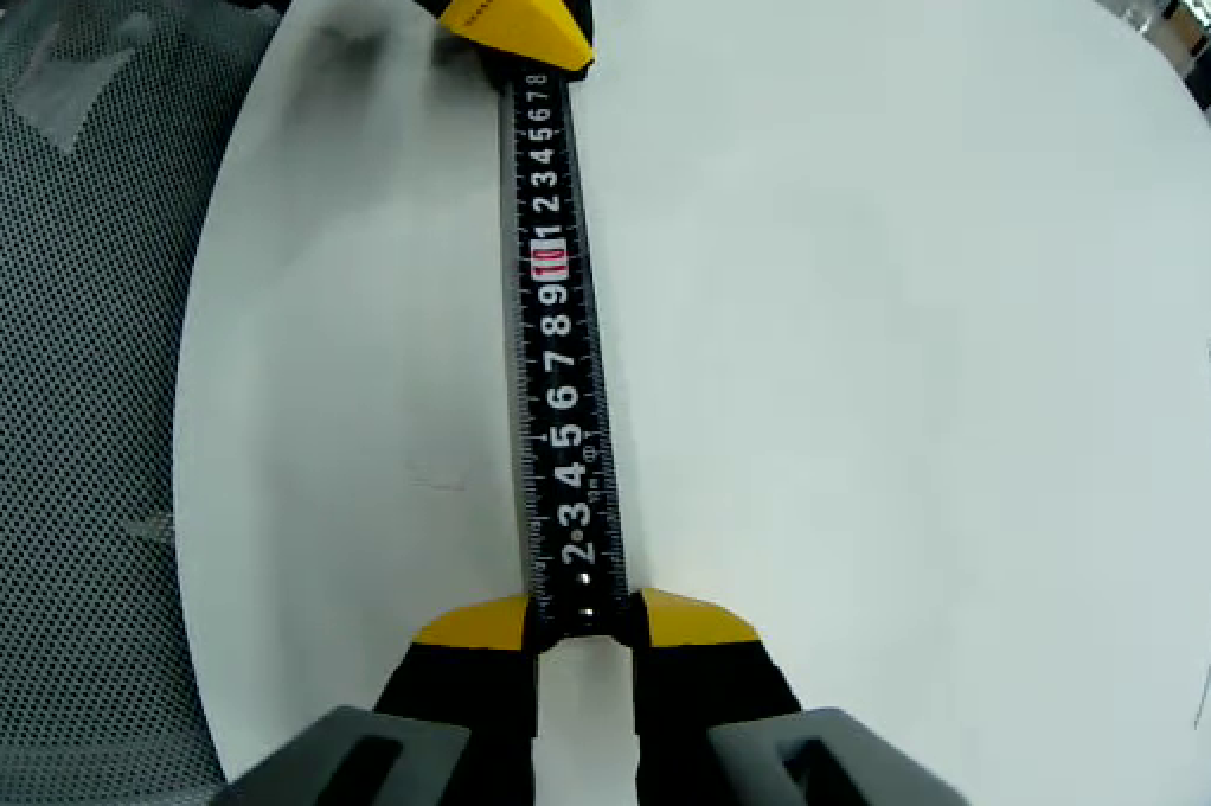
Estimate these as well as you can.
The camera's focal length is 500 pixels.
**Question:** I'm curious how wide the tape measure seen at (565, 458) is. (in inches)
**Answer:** 0.9 in

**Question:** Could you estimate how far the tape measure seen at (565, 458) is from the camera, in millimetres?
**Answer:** 121 mm

